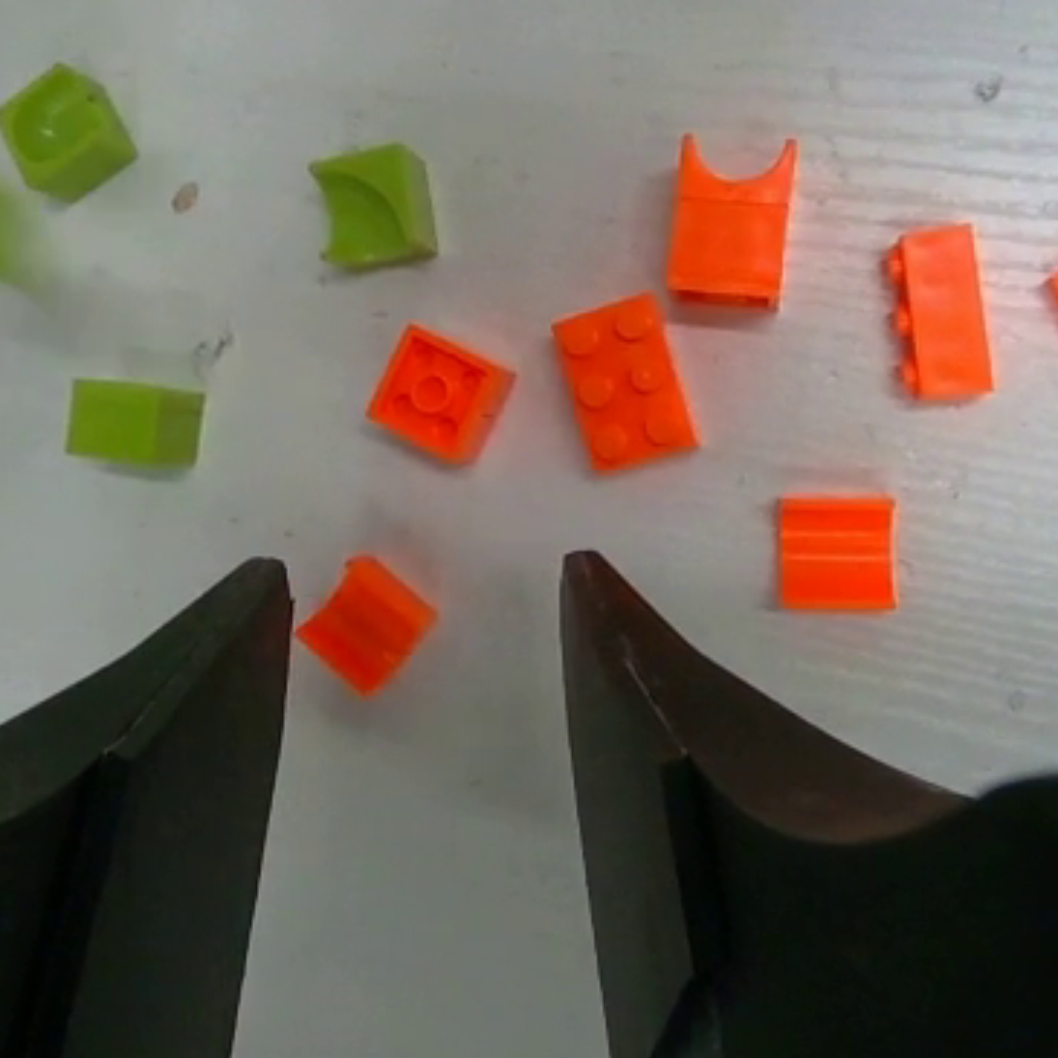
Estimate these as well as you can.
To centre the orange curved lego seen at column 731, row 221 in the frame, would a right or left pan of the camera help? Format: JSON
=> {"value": "right"}
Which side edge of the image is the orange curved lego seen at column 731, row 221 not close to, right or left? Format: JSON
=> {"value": "left"}
